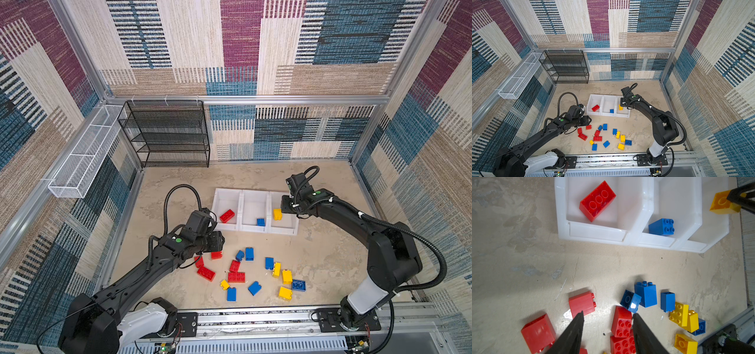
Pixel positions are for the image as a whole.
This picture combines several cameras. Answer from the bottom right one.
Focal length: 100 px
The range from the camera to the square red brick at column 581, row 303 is 167 mm.
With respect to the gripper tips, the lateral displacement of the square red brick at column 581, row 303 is 44 mm to the left.
